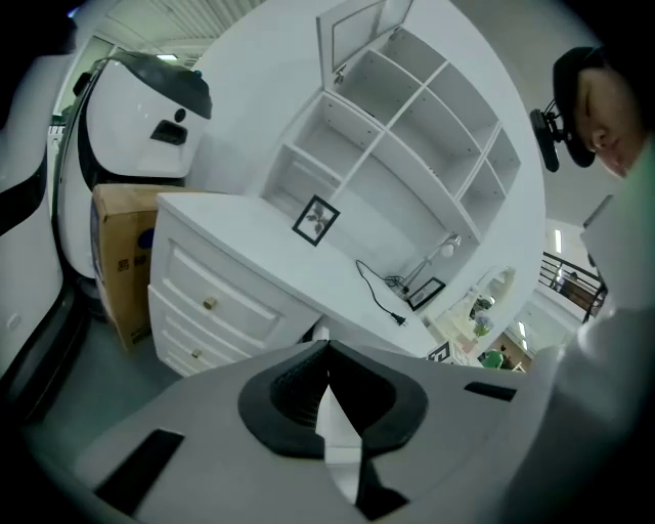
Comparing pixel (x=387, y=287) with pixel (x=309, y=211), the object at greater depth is pixel (x=387, y=287).
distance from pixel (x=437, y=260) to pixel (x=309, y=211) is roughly 0.755 metres
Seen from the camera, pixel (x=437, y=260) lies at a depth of 0.769 metres.
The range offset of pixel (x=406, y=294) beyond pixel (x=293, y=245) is 0.375 metres.
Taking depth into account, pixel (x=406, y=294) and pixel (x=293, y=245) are 0.697 metres apart.
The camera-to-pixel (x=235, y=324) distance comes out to 0.291 metres.
